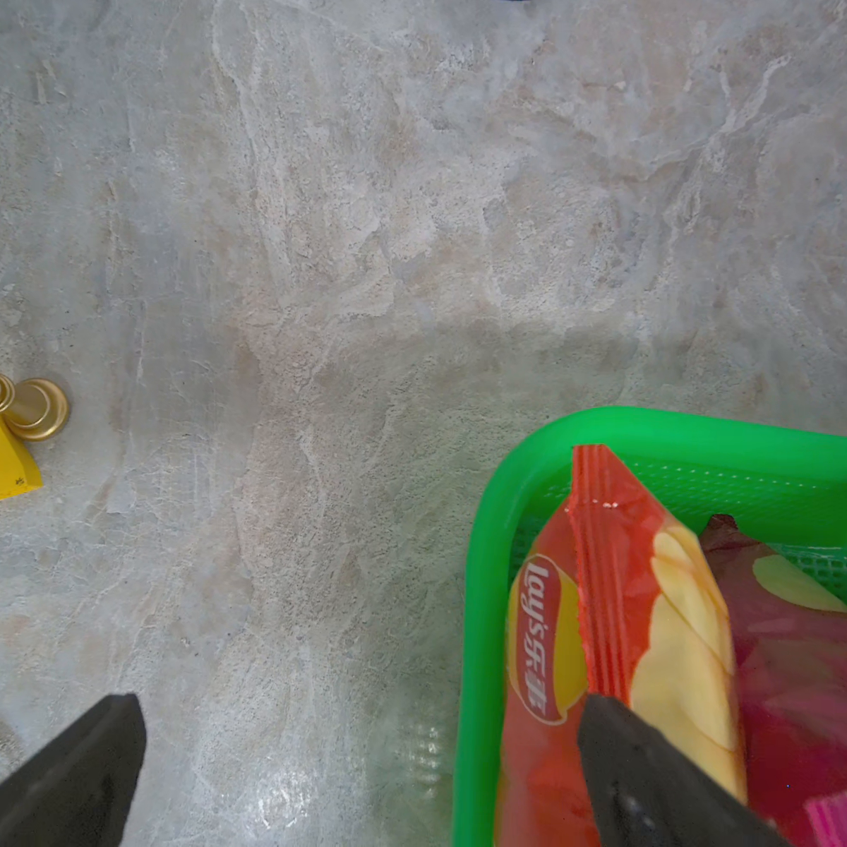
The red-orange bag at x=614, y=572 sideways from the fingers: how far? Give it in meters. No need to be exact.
Maybe 0.06 m right.
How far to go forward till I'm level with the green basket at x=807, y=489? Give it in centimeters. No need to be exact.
I'd say 12 cm.
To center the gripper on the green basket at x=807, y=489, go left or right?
Right.
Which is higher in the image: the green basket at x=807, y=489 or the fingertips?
In the image, the green basket at x=807, y=489 appears higher than the fingertips.
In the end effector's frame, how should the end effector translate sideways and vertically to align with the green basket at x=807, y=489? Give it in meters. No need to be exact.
Go 0.20 m right and 0.03 m down.
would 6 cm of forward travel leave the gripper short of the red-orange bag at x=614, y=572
no
